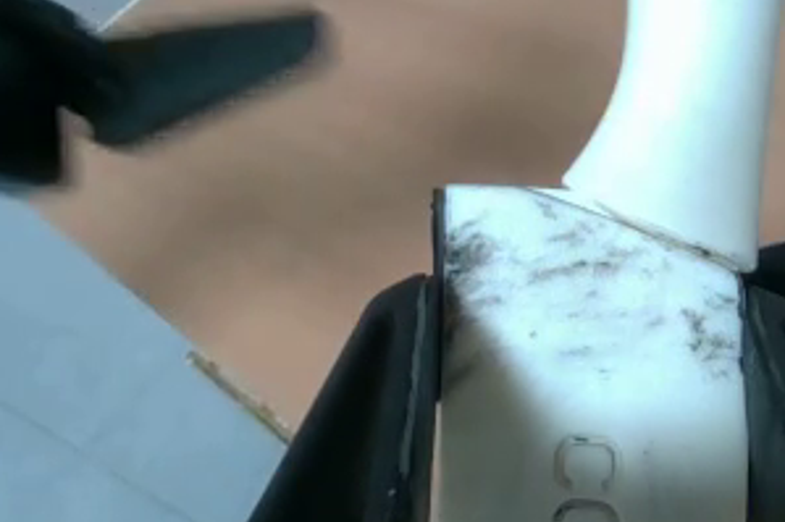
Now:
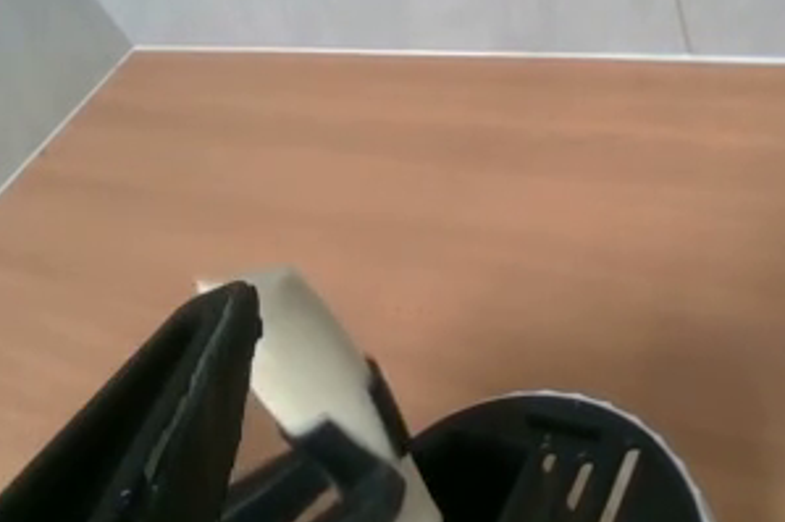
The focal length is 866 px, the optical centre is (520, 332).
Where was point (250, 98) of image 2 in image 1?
out of view
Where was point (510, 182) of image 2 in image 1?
hidden
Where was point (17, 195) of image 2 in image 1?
out of view
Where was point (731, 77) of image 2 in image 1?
out of view
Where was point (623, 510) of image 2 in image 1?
out of view
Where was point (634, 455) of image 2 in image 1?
out of view
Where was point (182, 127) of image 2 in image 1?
out of view
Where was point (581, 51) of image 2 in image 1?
out of view
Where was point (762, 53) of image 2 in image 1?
out of view
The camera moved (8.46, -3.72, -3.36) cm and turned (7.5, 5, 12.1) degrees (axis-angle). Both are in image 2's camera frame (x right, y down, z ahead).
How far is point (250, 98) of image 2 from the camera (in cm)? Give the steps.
In image 1: out of view, so can't triangulate
Depth ≈ 96.2 cm
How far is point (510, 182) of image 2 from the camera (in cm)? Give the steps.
In image 1: hidden, so can't triangulate
Depth ≈ 72.8 cm
